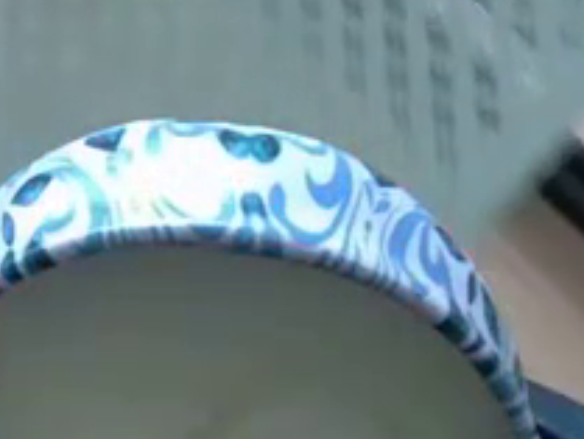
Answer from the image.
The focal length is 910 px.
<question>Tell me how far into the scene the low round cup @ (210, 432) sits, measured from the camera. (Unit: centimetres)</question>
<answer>Maybe 8.1 centimetres.</answer>
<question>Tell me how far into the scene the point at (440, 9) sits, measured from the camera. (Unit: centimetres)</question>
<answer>Depth: 26.2 centimetres.</answer>
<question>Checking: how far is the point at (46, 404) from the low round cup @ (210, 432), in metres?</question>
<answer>Around 0.015 metres, point to point.</answer>
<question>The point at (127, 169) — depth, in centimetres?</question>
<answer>Its depth is about 7.2 centimetres.</answer>
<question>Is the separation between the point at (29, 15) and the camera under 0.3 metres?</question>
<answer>yes</answer>
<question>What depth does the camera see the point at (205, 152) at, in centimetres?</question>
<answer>It's 7.5 centimetres away.</answer>
